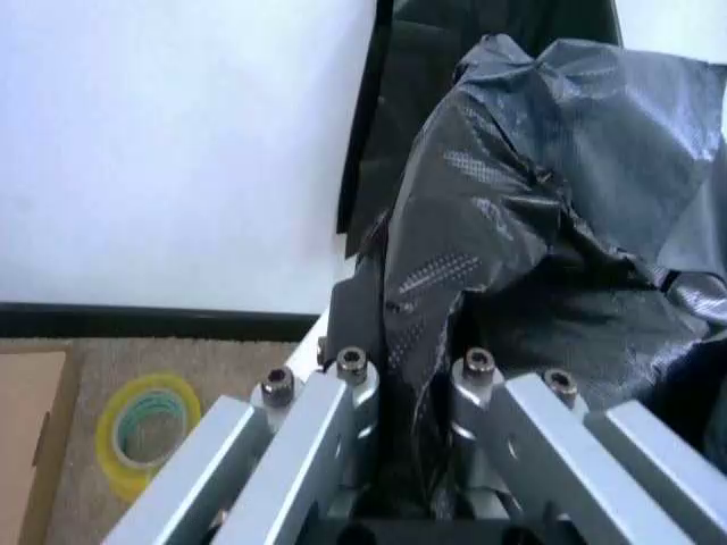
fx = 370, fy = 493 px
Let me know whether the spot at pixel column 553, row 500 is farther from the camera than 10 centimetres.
no
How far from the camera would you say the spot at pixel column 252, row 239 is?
Along the camera's viewing axis, the spot at pixel column 252, row 239 is 52.5 centimetres out.
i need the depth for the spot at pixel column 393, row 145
Measured from the camera, the spot at pixel column 393, row 145 is 43.6 centimetres away.
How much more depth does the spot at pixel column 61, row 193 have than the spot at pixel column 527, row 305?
In this image, the spot at pixel column 61, row 193 is behind the spot at pixel column 527, row 305 by roughly 31.9 centimetres.
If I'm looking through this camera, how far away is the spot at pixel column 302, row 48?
The distance between the lens and the spot at pixel column 302, row 48 is 40.1 centimetres.
